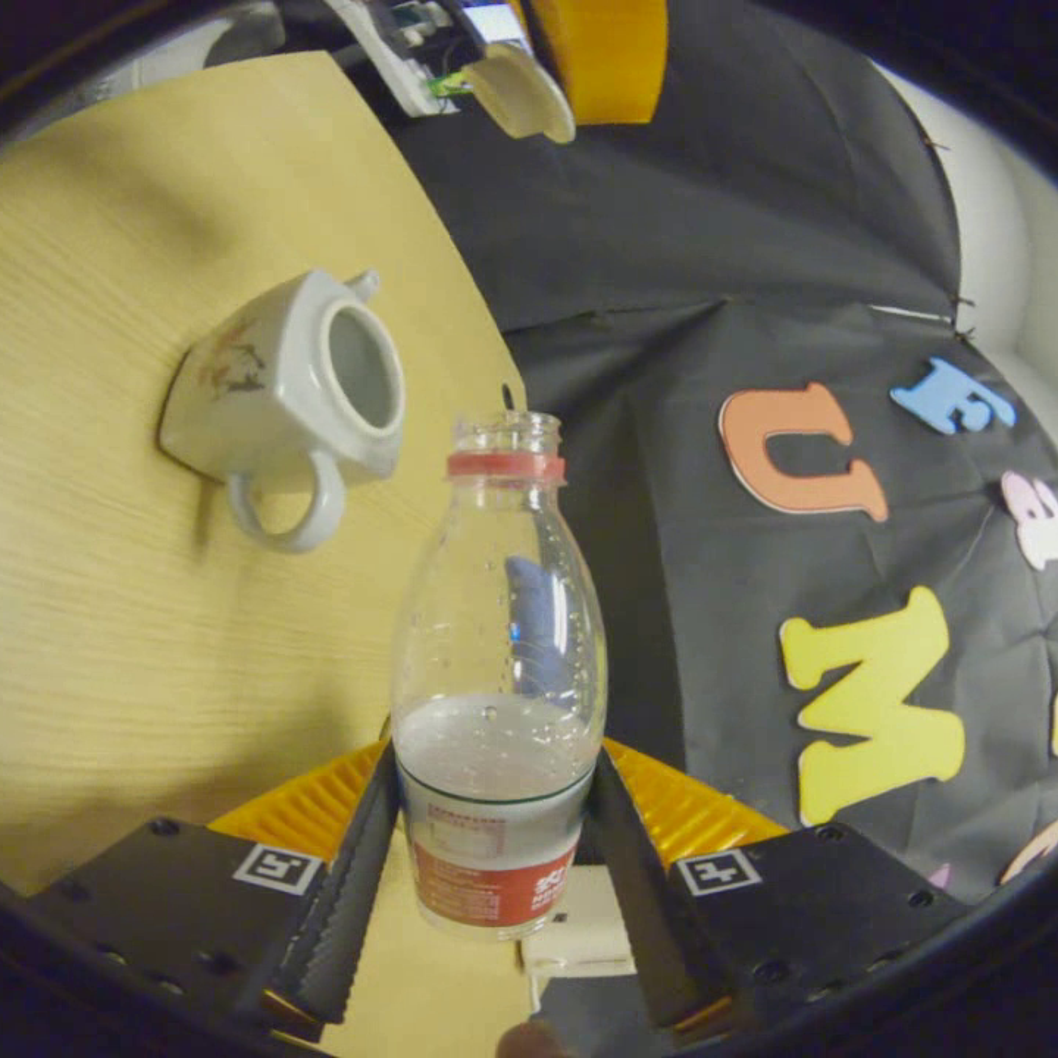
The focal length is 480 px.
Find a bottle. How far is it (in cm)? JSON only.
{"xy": [500, 651], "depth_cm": 9.8}
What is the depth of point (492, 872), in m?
0.102
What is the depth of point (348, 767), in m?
0.111
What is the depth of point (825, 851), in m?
0.058
